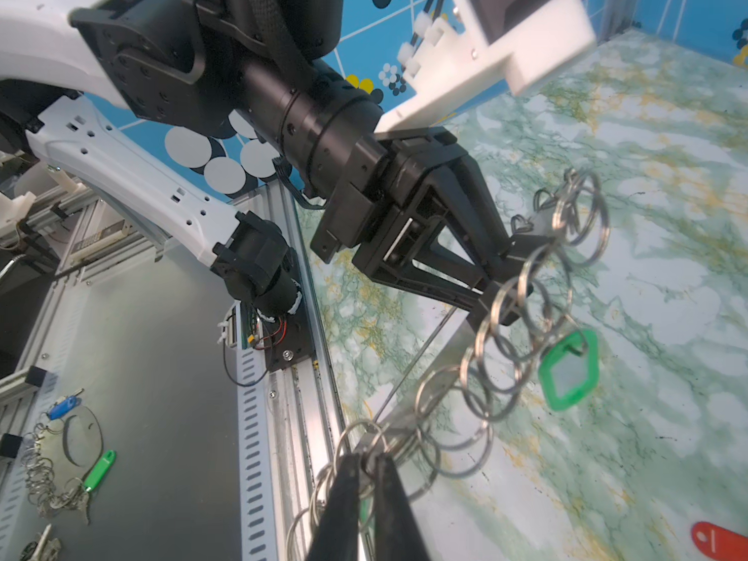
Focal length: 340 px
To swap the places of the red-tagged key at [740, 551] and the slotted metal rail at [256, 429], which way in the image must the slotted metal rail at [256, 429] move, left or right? right
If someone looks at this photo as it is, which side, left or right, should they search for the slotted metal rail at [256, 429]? left
